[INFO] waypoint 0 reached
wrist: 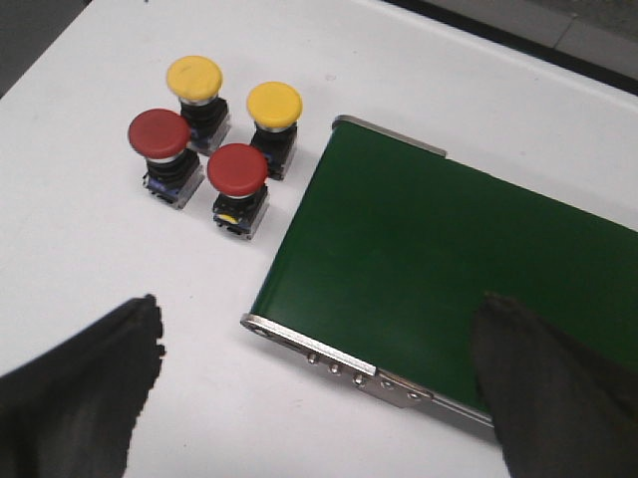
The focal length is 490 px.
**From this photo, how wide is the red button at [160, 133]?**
4 centimeters

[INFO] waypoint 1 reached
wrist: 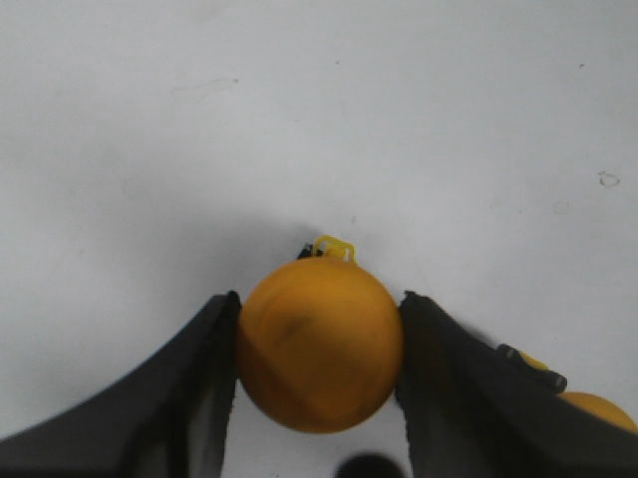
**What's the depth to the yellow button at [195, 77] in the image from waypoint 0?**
34 centimeters

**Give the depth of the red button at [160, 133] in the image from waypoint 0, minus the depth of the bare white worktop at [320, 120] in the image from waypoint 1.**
13 centimeters

